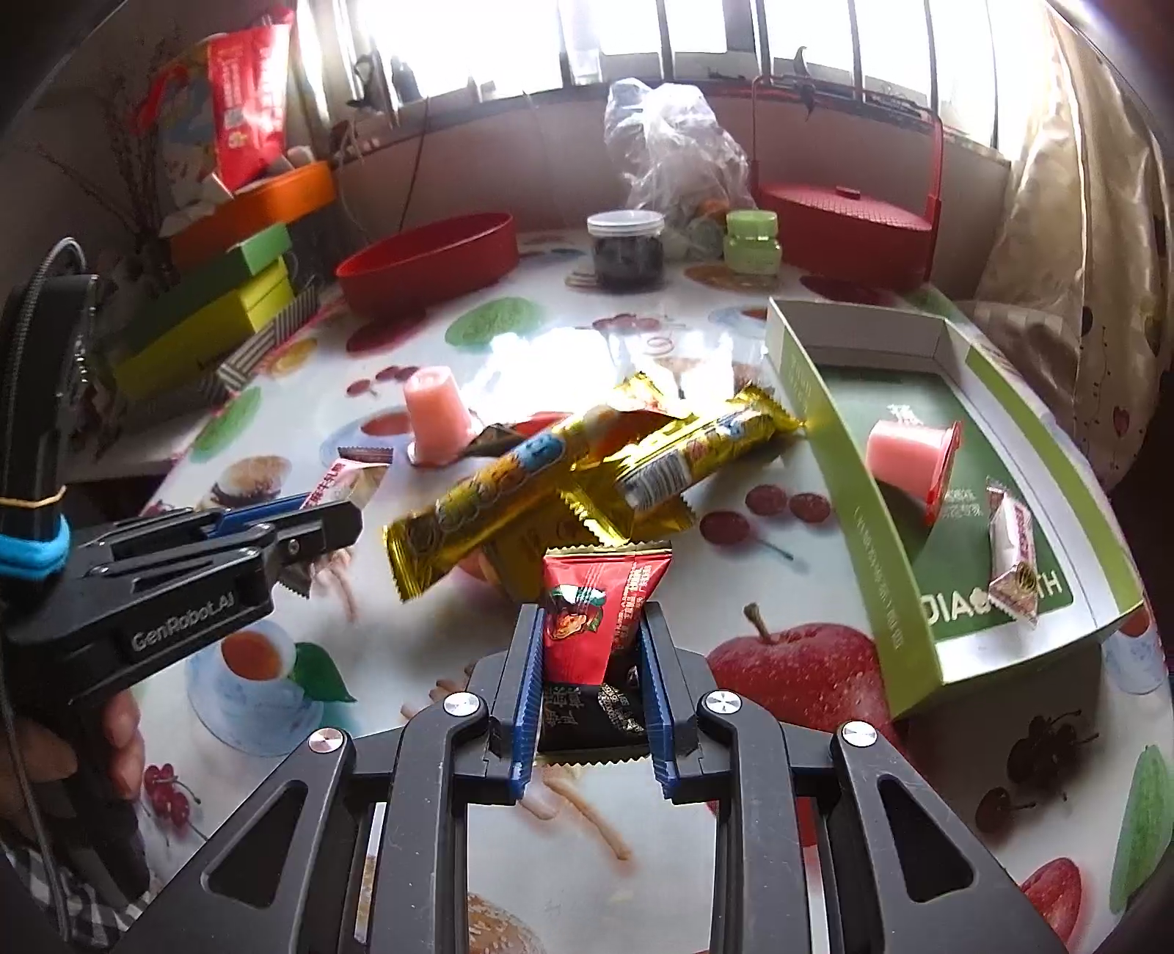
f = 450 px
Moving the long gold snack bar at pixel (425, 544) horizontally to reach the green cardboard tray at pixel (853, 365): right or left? right
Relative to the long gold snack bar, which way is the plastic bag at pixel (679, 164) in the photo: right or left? right
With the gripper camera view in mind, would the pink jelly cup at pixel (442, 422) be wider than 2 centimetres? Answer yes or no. yes
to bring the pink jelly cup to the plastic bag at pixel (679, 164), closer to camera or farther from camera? farther
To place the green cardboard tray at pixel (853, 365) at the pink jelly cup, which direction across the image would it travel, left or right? left
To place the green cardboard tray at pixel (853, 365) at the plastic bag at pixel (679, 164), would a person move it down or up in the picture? up
